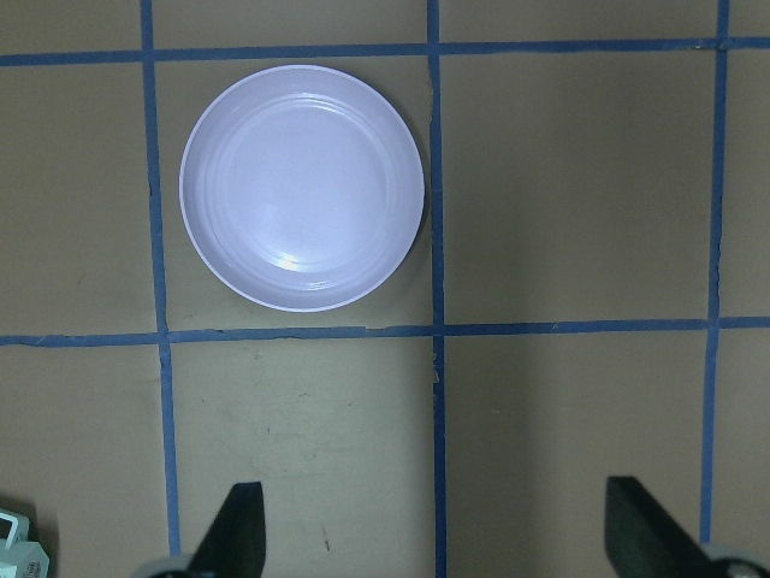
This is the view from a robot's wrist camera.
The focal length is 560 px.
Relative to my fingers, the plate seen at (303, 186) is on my left.
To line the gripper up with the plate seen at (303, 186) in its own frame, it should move 9 centimeters to the left and 11 centimeters up.
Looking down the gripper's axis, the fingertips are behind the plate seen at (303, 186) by 33 centimeters.
